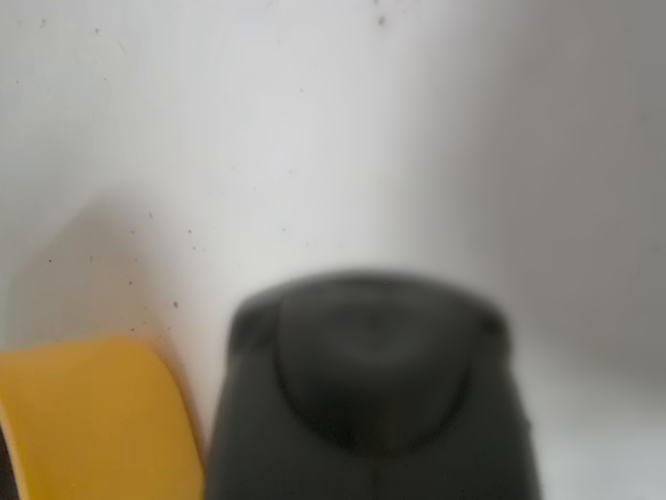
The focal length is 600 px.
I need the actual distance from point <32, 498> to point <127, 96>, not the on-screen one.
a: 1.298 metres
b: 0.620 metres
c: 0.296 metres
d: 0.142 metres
d: 0.142 metres
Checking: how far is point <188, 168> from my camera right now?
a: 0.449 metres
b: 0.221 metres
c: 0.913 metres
b: 0.221 metres
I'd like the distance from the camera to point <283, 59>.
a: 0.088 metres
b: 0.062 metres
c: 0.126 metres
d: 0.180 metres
d: 0.180 metres
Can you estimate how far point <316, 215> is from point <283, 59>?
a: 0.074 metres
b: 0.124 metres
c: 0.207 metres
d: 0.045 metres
d: 0.045 metres
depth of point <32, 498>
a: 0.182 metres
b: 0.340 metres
a: 0.182 metres
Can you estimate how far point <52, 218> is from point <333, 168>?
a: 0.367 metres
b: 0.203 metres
b: 0.203 metres
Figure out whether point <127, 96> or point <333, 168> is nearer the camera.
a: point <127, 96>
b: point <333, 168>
b: point <333, 168>
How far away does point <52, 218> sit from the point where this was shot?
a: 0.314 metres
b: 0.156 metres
a: 0.314 metres
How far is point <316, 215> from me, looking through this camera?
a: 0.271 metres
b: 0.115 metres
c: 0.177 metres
c: 0.177 metres
